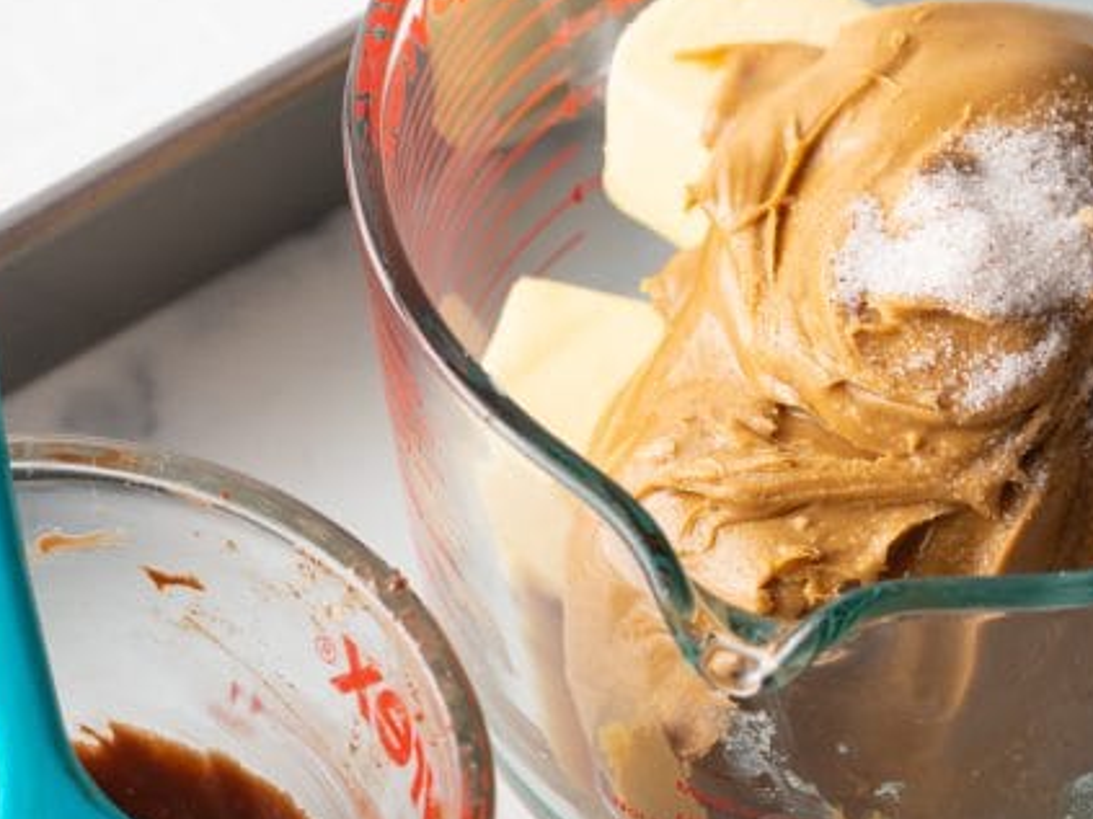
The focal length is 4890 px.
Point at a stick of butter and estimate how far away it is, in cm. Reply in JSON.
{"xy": [564, 399], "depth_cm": 69.3}
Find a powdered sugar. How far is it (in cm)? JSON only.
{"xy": [983, 231], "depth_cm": 63.9}
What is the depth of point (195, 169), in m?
0.75
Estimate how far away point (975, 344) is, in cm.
63.9
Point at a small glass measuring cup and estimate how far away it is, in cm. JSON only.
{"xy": [127, 647], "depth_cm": 67.4}
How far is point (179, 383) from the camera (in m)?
0.76
